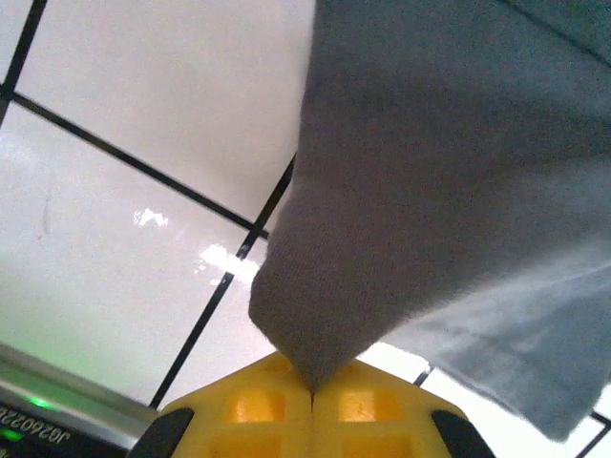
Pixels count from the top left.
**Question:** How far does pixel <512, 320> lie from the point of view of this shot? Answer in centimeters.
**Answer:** 15.5

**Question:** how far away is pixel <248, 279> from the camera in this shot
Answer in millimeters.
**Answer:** 154

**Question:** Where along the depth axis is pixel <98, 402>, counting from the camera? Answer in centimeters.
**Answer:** 16.7

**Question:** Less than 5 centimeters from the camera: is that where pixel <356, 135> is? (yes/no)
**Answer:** no

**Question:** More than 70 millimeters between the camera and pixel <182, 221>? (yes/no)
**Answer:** yes

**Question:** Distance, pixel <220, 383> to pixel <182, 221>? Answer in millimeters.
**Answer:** 86

